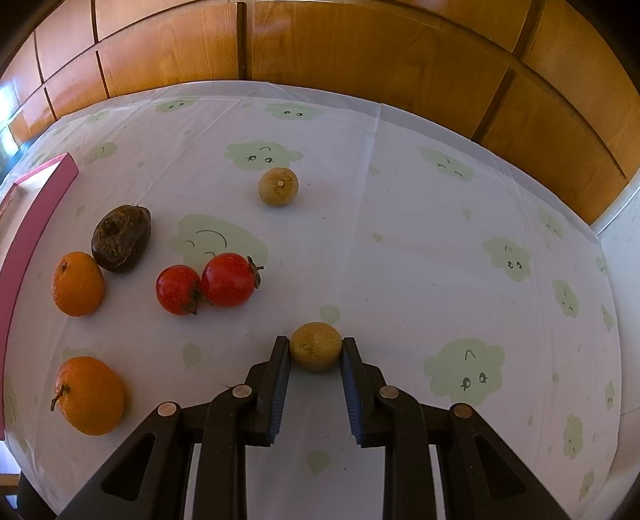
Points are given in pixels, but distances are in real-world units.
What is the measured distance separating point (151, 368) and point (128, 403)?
1.05 inches

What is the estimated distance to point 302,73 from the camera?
11.67 inches

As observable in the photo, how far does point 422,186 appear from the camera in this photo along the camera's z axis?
0.201 meters

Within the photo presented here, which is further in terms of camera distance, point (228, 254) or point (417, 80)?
point (417, 80)

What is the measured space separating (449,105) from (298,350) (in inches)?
14.90

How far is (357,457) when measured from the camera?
92 mm

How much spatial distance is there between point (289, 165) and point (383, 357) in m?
0.157

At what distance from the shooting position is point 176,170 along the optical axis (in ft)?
0.578

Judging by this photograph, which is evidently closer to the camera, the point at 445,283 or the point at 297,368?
the point at 297,368

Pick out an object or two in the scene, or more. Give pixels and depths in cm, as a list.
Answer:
- small yellow-brown round fruit (316, 346): 10.6 cm

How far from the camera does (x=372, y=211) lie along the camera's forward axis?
17.5cm

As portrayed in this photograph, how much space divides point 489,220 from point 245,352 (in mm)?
233

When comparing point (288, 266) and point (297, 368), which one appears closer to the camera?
point (297, 368)

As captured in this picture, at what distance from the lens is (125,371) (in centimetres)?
9.5

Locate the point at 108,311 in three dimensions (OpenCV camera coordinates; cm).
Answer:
(-13.1, 2.9, 10.9)

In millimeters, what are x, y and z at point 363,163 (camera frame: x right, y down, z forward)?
(38, -85, 204)

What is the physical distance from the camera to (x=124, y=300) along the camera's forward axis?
0.379 ft

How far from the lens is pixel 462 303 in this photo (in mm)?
146
